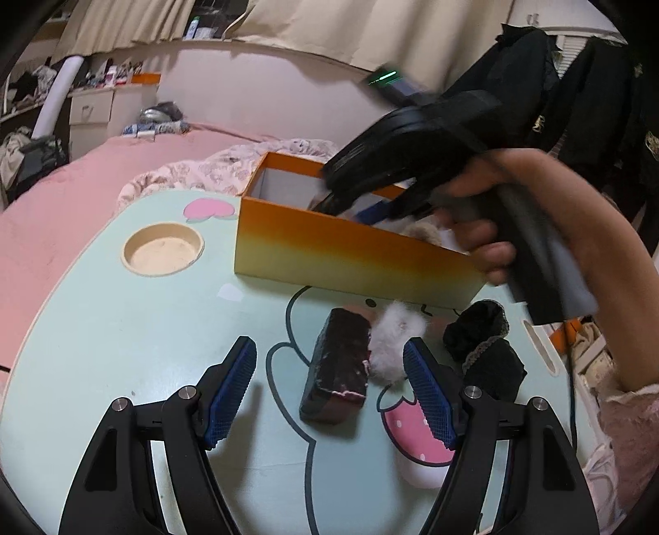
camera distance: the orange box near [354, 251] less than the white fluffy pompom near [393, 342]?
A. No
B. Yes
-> A.
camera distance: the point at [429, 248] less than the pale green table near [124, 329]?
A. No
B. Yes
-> A.
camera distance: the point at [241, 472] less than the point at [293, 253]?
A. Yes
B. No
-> A.
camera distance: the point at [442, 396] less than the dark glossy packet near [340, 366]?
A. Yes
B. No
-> A.
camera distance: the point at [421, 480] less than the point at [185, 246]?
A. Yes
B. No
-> A.
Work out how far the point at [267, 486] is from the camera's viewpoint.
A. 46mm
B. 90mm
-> B.
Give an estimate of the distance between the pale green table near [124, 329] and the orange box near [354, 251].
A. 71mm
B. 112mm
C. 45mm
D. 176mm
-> D.
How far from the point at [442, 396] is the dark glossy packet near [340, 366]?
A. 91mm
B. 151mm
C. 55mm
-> C.
